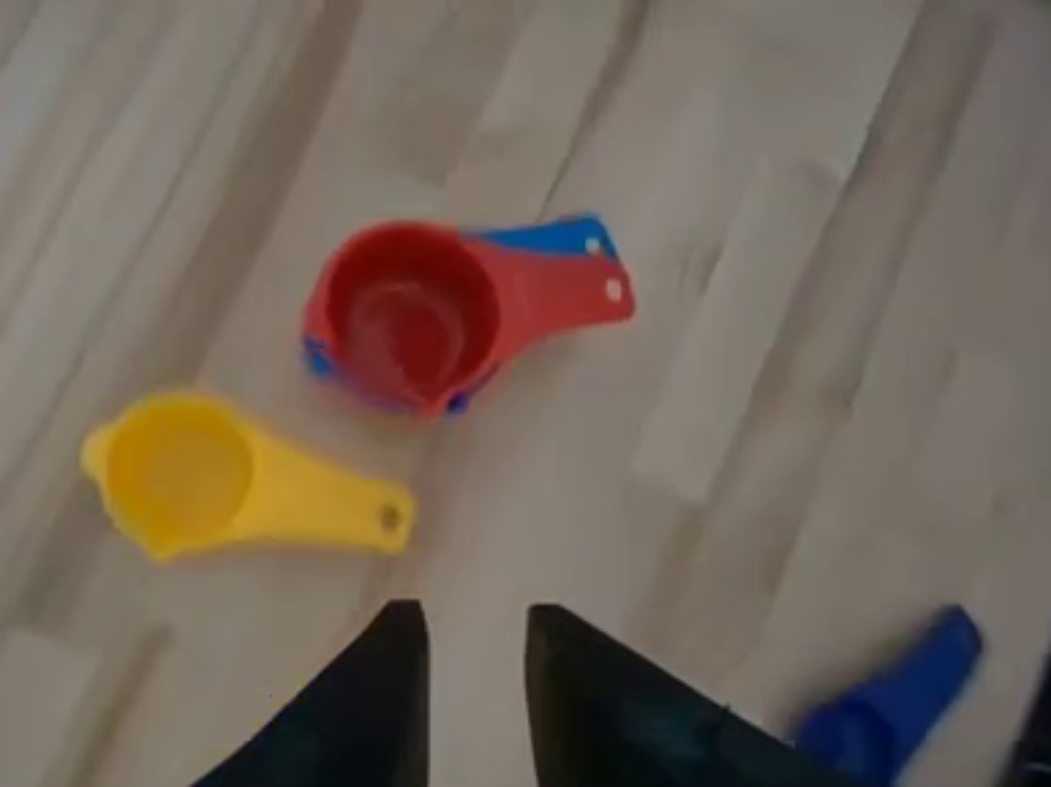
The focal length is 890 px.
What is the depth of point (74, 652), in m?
0.391
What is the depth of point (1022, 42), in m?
0.474
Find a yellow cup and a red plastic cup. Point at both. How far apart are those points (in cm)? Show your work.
Yellow cup: pixel (205, 480), depth: about 38.2 cm
Red plastic cup: pixel (442, 298), depth: about 38.1 cm
Offset in the image plane: about 12.9 cm
Depth offset = 38.2 - 38.1 = 0.1 cm
Distance = sqrt(offset in the image plane^2 + depth offset^2) = sqrt(12.9^2 + 0.1^2) = 12.9 cm
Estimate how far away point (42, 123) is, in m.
0.404
